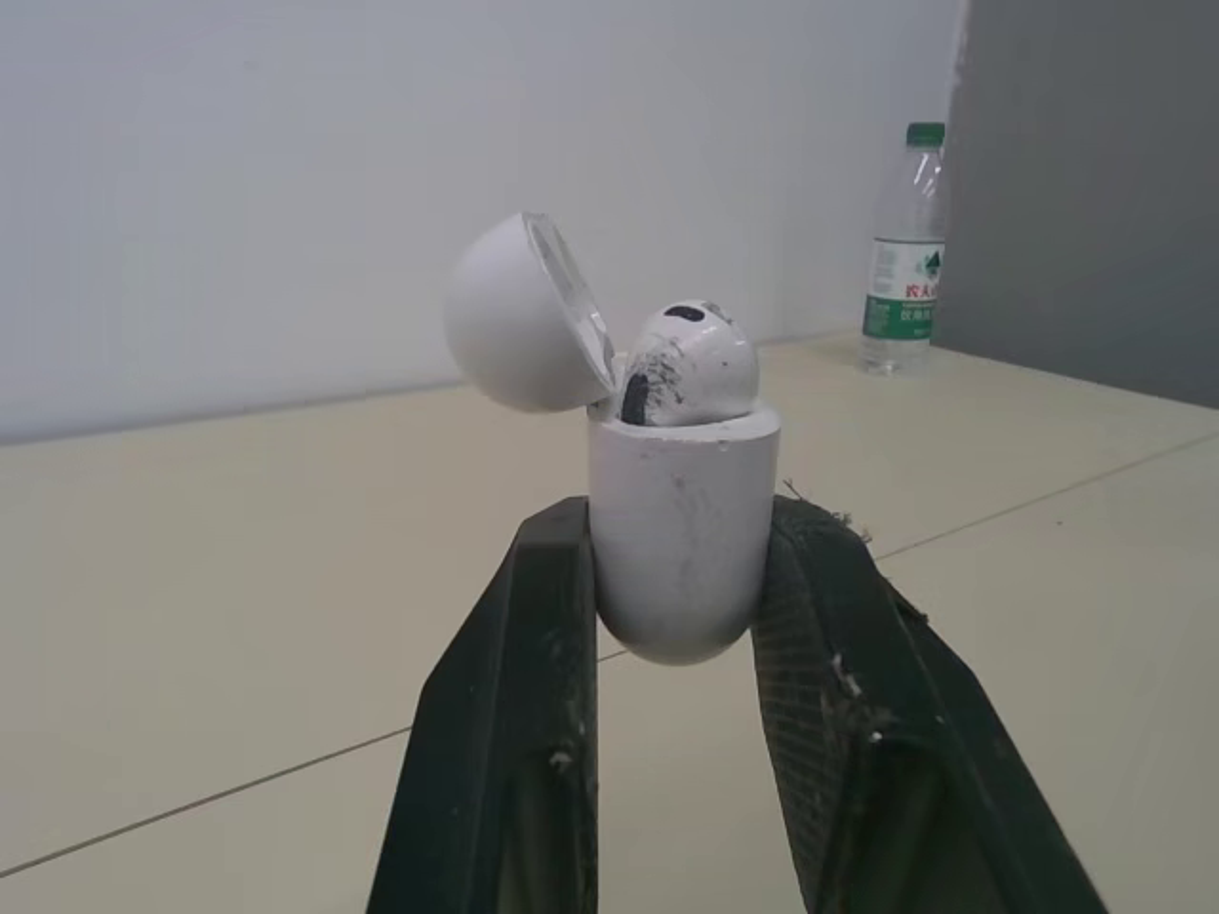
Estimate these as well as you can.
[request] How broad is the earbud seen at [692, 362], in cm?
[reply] Maybe 1.4 centimeters.
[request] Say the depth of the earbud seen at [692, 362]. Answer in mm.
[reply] Maybe 77 millimeters.
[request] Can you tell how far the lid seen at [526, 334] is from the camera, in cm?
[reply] Estimated at 7.5 centimeters.
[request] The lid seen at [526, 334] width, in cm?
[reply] I'd estimate 1.6 centimeters.
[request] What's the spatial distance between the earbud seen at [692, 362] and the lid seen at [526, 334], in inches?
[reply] I'd say 0.7 inches.
